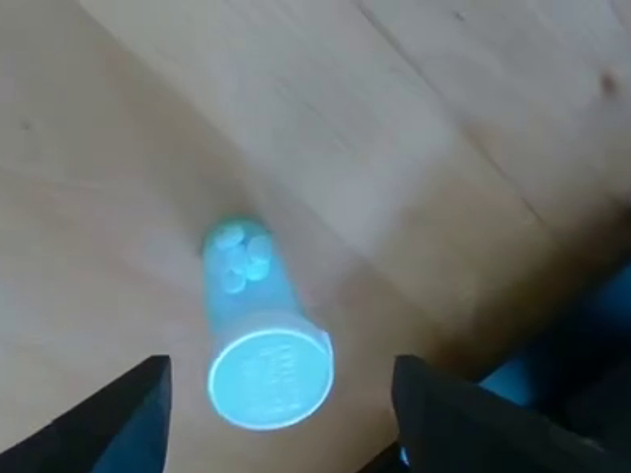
Report the depth value at the upright pale green medicine bottle seen at <262, 345>. Tell me briefly.
It's about 11 cm away.
